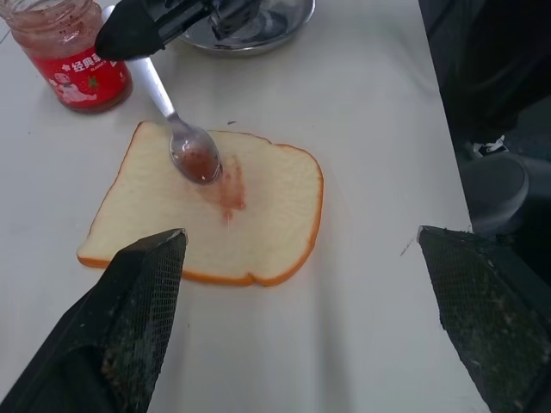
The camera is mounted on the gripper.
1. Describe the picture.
A robot gripper holds a metal spoon with red spread over a slice of bread on a white table, with a red-labelled glass jar and a metal bowl nearby.
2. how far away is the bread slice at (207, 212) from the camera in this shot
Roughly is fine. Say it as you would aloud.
twenty-one centimetres
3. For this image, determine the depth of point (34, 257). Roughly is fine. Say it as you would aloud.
twenty-one centimetres
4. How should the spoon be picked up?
Grip it firmly by the handle and keep the bowl end level so nothing spills.
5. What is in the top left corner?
A glass jar with a red label
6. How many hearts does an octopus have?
An octopus has three hearts.
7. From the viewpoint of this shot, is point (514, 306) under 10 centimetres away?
yes
